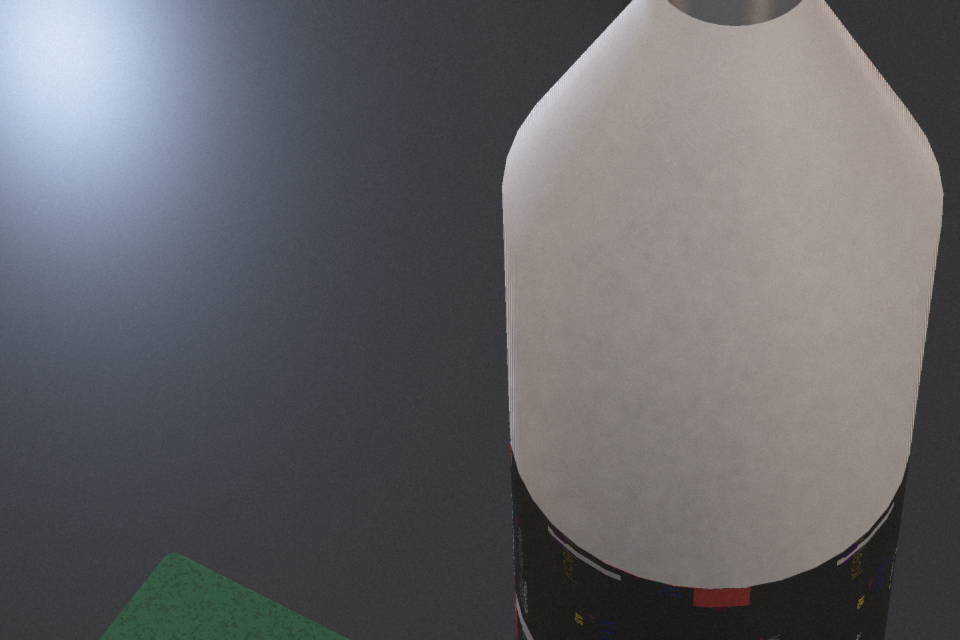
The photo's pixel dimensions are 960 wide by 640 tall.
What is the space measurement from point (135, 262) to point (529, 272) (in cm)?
32.7

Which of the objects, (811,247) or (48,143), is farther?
(48,143)

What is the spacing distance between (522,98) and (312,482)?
155 mm

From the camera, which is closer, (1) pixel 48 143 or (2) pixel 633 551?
(2) pixel 633 551

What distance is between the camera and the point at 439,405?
0.88m

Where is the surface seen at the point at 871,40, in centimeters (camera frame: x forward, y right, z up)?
(96.4, 12.1, 8.7)

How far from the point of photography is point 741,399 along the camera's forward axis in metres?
0.60

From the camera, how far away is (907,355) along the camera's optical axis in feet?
2.05

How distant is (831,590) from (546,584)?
2.51 inches

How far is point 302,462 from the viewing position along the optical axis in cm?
86.9

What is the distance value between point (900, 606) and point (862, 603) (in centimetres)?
15.1

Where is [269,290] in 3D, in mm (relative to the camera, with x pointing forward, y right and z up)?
(908, -62, 9)

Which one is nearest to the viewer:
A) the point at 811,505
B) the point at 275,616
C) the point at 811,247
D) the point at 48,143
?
the point at 811,247

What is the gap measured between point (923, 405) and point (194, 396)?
20.6cm

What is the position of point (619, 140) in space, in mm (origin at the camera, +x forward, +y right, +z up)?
(586, 26, 34)

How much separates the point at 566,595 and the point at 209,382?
0.759 ft

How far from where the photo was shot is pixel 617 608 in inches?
26.39

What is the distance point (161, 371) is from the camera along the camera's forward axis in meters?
0.89

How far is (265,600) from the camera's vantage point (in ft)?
2.65

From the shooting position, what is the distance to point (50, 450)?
0.87 metres

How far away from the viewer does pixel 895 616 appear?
83.2cm

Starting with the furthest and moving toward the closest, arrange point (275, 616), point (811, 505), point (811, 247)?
point (275, 616), point (811, 505), point (811, 247)

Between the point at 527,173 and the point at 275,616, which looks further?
the point at 275,616
